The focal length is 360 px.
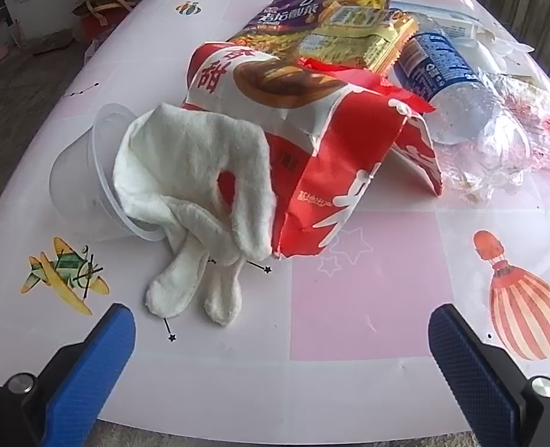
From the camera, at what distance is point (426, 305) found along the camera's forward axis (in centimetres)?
19.0

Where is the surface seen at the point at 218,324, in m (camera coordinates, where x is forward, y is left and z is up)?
(0.189, 0.030, -0.054)

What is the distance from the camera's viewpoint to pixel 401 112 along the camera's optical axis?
131 millimetres

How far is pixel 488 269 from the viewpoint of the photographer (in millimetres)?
200

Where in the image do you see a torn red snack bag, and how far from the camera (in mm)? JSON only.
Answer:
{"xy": [337, 143], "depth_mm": 148}

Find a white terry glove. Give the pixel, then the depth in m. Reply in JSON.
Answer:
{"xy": [195, 179], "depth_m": 0.185}

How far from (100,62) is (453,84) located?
37.2 cm

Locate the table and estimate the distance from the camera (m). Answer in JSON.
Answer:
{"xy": [396, 285], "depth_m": 0.199}

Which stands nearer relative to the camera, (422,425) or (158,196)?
(422,425)

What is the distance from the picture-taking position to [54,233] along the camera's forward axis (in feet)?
0.736

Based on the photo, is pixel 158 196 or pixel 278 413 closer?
pixel 278 413

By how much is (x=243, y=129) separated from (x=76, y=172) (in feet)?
0.320

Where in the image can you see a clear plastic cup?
(83, 179)

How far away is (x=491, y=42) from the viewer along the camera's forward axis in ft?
1.047

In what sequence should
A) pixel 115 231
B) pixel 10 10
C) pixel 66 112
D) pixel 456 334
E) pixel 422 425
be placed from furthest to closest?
pixel 10 10 > pixel 66 112 > pixel 115 231 > pixel 422 425 > pixel 456 334

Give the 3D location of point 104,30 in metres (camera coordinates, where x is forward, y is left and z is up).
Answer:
(1.098, 0.632, 0.705)

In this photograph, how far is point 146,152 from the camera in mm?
201

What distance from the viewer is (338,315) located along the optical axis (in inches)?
7.49

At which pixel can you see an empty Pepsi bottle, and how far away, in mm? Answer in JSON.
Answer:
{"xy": [449, 78], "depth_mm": 211}

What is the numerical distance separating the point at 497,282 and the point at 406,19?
21.1 cm

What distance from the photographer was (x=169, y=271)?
19.6 centimetres

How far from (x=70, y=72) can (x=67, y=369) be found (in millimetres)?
1600
